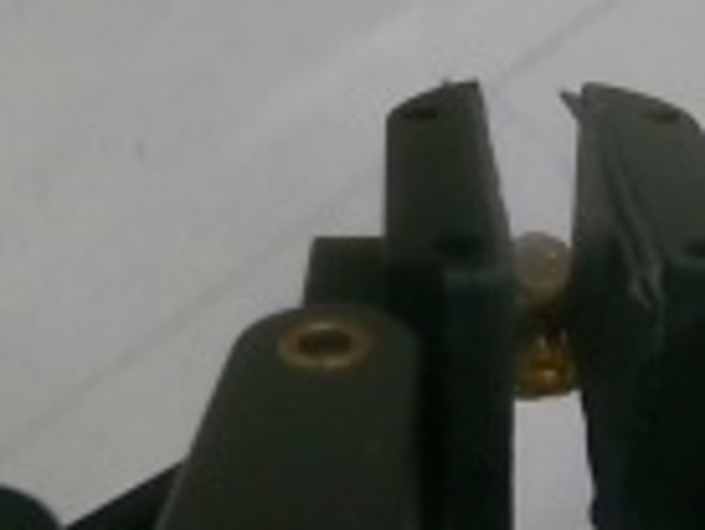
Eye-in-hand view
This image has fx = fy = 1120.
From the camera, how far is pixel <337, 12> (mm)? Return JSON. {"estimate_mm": 201}
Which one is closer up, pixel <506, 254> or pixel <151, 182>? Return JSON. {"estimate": "pixel <506, 254>"}
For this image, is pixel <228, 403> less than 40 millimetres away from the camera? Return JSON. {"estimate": false}
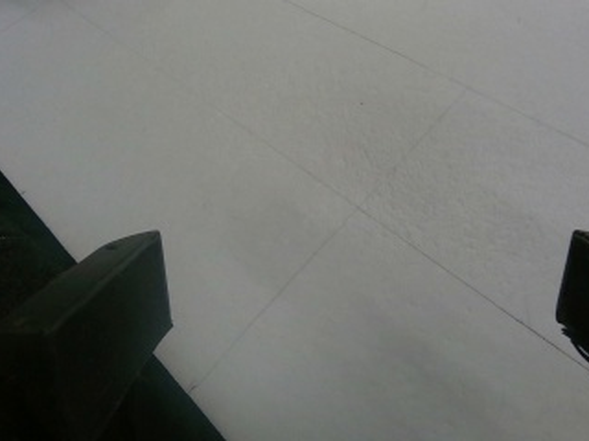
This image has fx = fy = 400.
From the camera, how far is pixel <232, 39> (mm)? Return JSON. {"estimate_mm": 261}
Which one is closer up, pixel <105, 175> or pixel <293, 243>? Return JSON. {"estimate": "pixel <293, 243>"}
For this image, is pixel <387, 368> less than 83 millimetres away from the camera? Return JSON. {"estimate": false}
